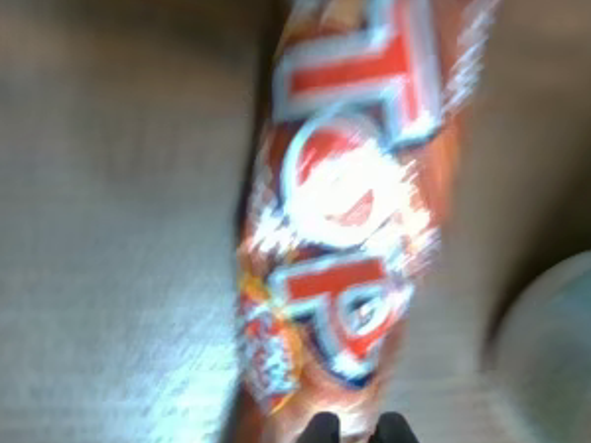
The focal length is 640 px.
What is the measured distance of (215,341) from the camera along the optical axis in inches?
6.59

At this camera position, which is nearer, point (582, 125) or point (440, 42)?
point (440, 42)

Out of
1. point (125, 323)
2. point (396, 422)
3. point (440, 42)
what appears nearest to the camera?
point (396, 422)

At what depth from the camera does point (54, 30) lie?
14.1 centimetres

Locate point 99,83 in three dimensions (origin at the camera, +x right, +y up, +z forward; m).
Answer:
(-0.043, 0.031, 0.146)

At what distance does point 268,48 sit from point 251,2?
11mm

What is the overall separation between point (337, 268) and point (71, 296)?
0.214ft

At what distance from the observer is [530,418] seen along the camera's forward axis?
15.7 cm

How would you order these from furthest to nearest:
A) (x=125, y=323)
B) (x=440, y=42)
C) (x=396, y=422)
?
1. (x=125, y=323)
2. (x=440, y=42)
3. (x=396, y=422)

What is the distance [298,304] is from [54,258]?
59 mm

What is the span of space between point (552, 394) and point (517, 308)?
0.099 feet

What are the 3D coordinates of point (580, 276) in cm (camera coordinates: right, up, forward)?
(7.5, -1.5, 16.2)

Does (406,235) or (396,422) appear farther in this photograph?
(406,235)

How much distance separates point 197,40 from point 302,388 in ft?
0.28

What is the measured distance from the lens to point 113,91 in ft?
0.48

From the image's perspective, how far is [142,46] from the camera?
14.5 centimetres

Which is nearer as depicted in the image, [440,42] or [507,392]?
[440,42]

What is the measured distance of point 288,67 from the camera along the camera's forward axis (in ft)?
0.46

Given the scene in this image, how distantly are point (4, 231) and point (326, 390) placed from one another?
3.25 inches

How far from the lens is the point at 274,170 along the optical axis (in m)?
0.14

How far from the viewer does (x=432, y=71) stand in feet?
0.46

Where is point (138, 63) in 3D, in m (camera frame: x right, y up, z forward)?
(-0.035, 0.035, 0.146)

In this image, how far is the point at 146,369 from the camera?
0.17 metres
